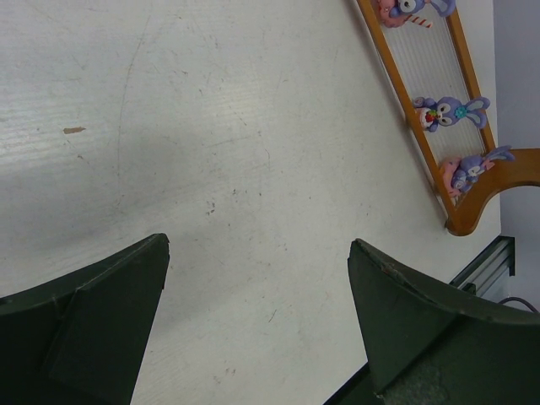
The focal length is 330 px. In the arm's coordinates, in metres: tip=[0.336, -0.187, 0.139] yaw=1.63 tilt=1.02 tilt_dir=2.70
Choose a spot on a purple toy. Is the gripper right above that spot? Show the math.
Purple toy: at (445, 111)
Where the gripper would land: (159, 222)
Offset right in the image ≈ 0.342 m
Offset up in the image ≈ 0.127 m
Image right, in the arm's axes = (cos(yaw), sin(yaw)) = (cos(1.63), sin(1.63)) = (-0.059, 0.998)
Image up, in the arm's axes = (-sin(yaw), cos(yaw)) = (-0.998, -0.059)
Move = offset right × image right + offset up × image up = 0.342 × (-0.059, 0.998) + 0.127 × (-0.998, -0.059) = (-0.147, 0.334) m
Goal = tip + move = (0.336, -0.187) + (-0.147, 0.334) = (0.189, 0.147) m
Length of the move = √((-0.147)² + 0.334²) = 0.365 m
Lined up (within 0.02 m)? 0.365 ≥ 0.02, so no
